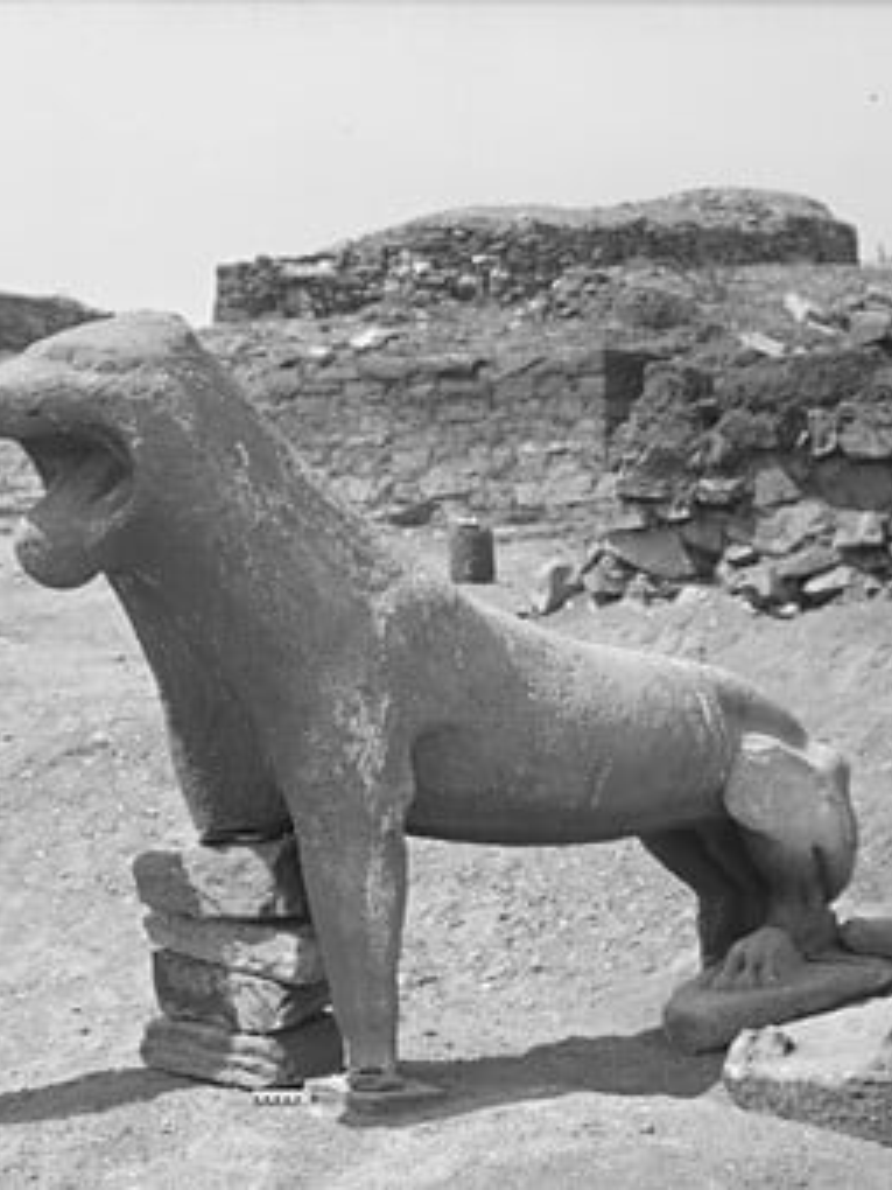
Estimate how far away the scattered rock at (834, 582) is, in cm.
970.3
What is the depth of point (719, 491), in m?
10.141
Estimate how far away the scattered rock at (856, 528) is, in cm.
967.2
